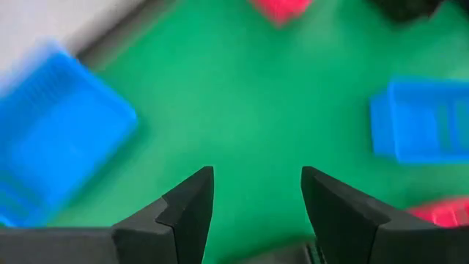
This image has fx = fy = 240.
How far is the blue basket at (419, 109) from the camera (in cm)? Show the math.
Real size ≈ 12.3 cm
Opposite edges: (419, 80), (419, 163)
Apparent size = 163 - 80 = 83 px
Distance from the camera = focal length · real size / apparent size = 240 · 12.3 / 83 = 35.6 cm
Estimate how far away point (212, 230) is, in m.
0.305
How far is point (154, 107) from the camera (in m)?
0.306
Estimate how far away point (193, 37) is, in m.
0.325
